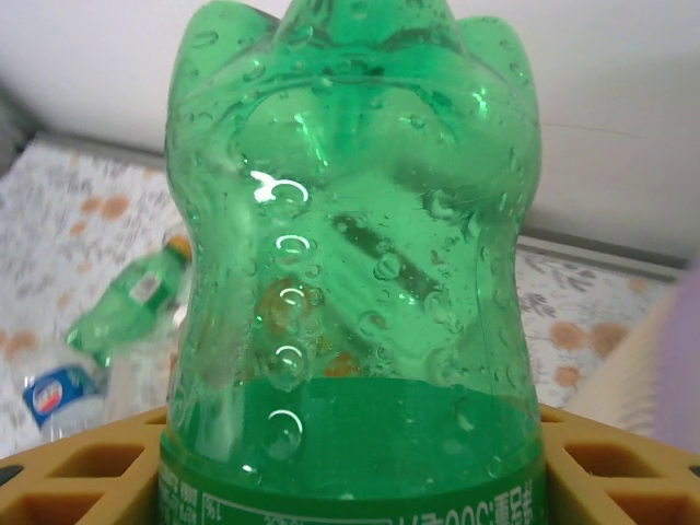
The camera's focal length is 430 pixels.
- far object the spot at pixel 327,191 vs the spot at pixel 73,104: The spot at pixel 73,104.
- viewer distance to the spot at pixel 184,430: 2.4 in.
- the spot at pixel 76,139 range from camera: 28.1 in.
- estimated depth of the spot at pixel 195,190: 2.9 in.
- viewer distance to the spot at pixel 318,199: 2.6 in.
